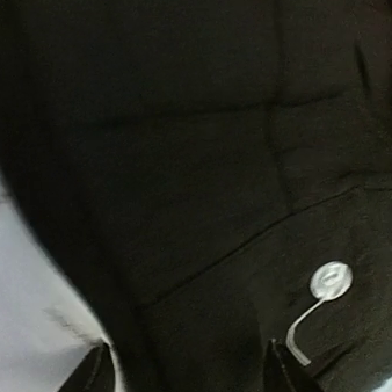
With respect to the gripper tips, the lateral displacement of the white button near (330, 280) is 49 mm right.
The approach depth from the fingertips to the white button near (330, 280) is about 35 mm.
